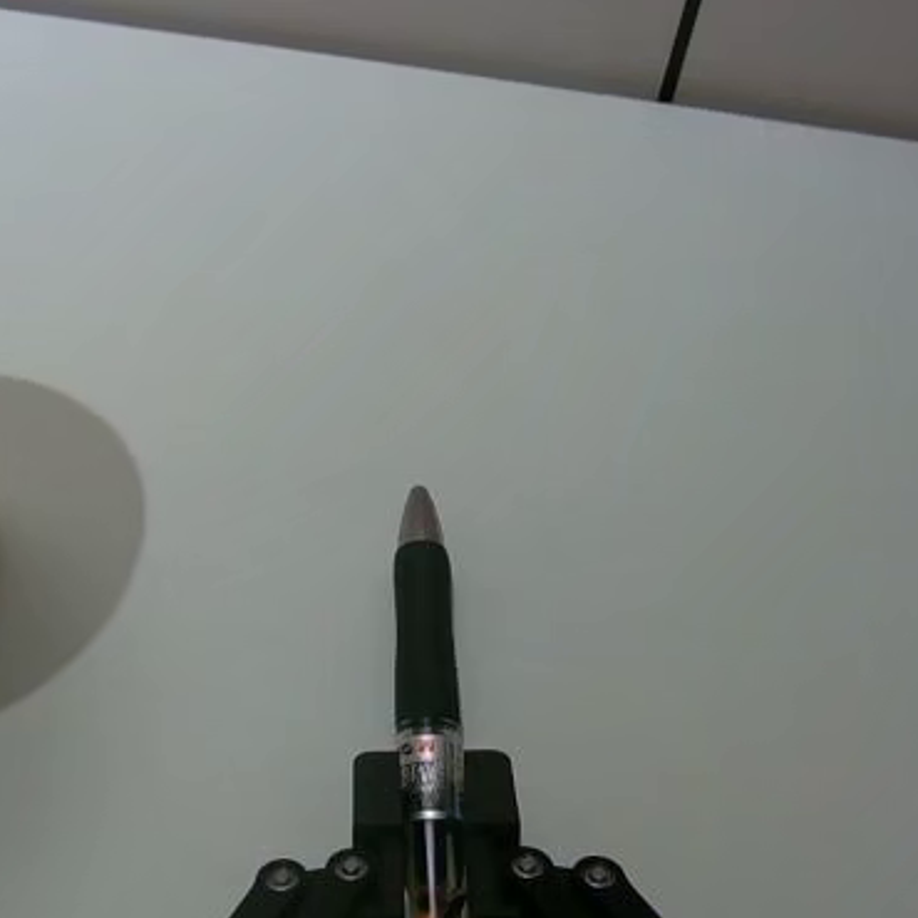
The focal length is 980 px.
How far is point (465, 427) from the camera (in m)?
0.23
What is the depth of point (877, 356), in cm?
25.0
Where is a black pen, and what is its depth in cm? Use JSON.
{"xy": [423, 574], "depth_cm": 19.3}
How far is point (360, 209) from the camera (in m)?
0.28
